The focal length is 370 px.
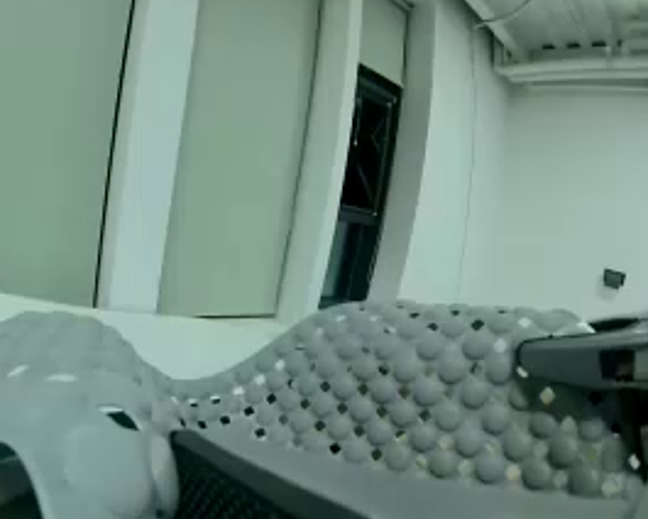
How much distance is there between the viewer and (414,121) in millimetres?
2329

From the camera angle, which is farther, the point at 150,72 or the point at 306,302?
the point at 306,302

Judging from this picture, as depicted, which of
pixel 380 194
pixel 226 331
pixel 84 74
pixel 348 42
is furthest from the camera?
pixel 380 194

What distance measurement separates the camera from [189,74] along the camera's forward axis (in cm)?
121.4

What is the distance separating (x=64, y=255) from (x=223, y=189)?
74.1 centimetres

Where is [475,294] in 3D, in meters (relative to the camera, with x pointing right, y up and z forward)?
(1.241, -0.282, 3.216)

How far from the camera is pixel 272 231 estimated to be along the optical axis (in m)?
1.823

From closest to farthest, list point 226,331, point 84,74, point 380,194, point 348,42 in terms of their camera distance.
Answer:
point 84,74, point 226,331, point 348,42, point 380,194

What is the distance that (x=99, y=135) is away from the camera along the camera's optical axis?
1139 mm

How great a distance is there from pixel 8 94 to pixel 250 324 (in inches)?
57.30

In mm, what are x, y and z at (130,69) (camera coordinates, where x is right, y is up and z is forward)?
(-644, 710, 1119)

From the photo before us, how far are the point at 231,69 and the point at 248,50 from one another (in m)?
0.138

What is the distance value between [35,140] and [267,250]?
1172mm

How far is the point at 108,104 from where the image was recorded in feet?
3.744

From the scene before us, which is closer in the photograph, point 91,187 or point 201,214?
point 91,187

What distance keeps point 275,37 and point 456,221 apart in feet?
5.694

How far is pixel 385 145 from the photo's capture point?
2417mm

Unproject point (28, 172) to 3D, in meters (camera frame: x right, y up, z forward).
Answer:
(-0.988, 0.316, 0.967)

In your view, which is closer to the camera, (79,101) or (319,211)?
(79,101)

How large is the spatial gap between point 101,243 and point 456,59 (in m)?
2.449

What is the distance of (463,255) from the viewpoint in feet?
9.501

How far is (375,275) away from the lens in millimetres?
2496

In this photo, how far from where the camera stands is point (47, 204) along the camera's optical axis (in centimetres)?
104.4
